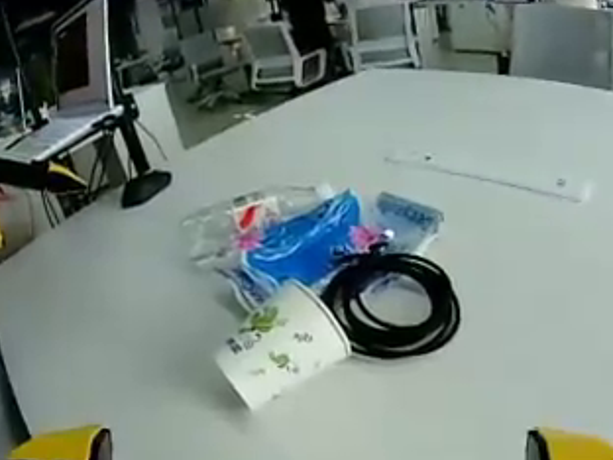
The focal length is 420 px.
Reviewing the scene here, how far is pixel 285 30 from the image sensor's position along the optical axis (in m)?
2.987

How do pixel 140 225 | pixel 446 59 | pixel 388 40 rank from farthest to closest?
pixel 446 59 → pixel 388 40 → pixel 140 225

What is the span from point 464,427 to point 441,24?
19.897 ft

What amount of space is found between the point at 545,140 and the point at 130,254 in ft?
2.125

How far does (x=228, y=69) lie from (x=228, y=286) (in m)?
4.891

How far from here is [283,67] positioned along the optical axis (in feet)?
10.387

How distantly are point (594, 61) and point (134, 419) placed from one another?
5.779 ft

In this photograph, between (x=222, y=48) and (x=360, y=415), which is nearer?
(x=360, y=415)

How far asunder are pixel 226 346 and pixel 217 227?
19.8 centimetres

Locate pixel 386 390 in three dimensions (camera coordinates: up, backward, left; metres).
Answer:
(-0.115, -0.279, -0.057)

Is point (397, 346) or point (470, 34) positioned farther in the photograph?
point (470, 34)

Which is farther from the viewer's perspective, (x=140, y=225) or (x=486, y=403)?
(x=140, y=225)

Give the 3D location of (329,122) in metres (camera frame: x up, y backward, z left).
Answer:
(0.218, -0.824, -0.046)

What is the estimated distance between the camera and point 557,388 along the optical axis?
0.240m

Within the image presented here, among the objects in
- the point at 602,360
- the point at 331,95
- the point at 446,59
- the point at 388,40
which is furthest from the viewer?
the point at 446,59

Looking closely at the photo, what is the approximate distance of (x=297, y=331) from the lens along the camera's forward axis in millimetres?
272

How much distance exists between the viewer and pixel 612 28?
3.707ft

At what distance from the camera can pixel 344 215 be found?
0.406 metres

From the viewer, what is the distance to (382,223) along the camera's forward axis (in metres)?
0.434

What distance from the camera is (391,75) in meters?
1.116

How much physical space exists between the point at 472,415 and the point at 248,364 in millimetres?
156

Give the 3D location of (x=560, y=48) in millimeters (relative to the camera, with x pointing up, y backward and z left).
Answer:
(738, -1315, -1010)

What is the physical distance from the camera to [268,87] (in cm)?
331.4
